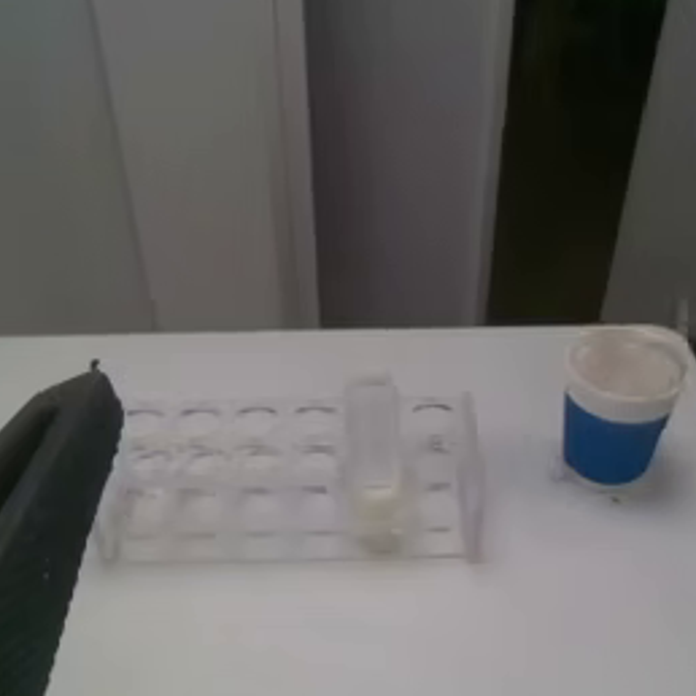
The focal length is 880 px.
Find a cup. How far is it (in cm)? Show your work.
Pixel: (621, 357)
Edge pixels: (625, 327), (625, 484)
Size in the image = 484 - 327 = 157 px
Actual size ~ 10.3 cm
Depth = focal length * actual size / size in the image = 880 * 10.3 / 157 = 57.7 cm
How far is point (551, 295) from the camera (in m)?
2.03
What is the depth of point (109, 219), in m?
1.44
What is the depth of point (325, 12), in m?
1.22
